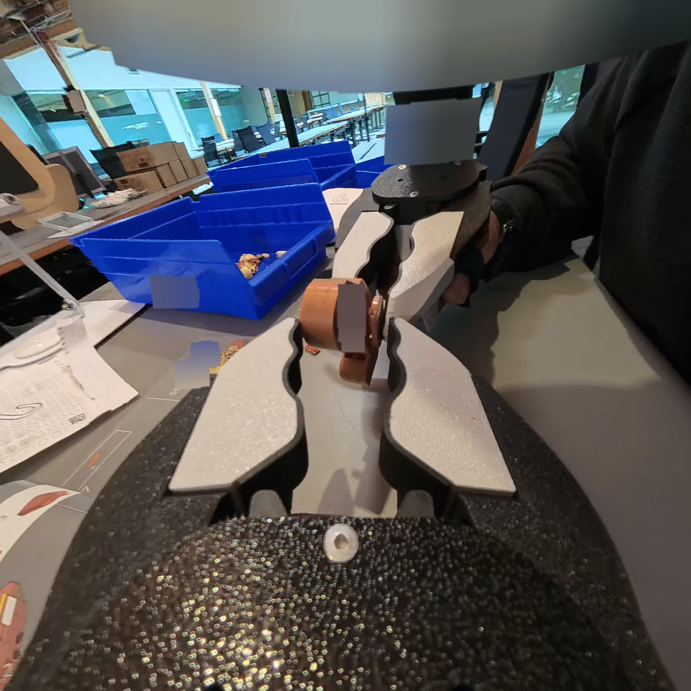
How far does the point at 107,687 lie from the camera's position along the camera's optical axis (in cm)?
3.6

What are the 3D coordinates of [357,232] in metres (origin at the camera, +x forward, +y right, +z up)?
(0.191, 0.008, 0.074)

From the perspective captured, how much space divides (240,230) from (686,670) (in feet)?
2.008

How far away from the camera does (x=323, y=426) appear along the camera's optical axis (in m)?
0.219

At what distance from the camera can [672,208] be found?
0.604 ft

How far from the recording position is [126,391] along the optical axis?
291mm

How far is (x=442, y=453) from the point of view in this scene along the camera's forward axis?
68 millimetres

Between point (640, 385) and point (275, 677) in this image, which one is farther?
point (640, 385)

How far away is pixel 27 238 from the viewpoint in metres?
1.528

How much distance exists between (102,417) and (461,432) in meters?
0.325

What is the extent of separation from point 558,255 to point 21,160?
0.707 metres

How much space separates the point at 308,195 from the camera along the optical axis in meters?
0.429

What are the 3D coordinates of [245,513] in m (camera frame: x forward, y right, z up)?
(0.065, -0.022, -0.038)

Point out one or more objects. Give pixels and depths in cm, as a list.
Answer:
- brown brick assembly [321, 314]: 11.8 cm
- grey table [542, 374]: 22.1 cm

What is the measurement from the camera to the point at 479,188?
0.183 meters

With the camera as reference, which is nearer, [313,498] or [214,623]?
[214,623]

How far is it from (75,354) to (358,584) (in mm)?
423

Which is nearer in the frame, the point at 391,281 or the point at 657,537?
the point at 657,537
